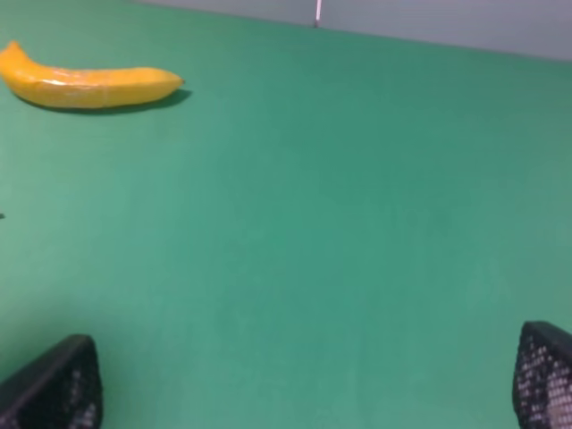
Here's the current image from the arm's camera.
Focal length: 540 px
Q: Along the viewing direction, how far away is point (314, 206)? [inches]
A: 18.5 in
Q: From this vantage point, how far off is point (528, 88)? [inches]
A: 23.3 in
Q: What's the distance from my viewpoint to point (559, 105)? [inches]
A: 22.6 in
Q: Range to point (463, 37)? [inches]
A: 25.3 in
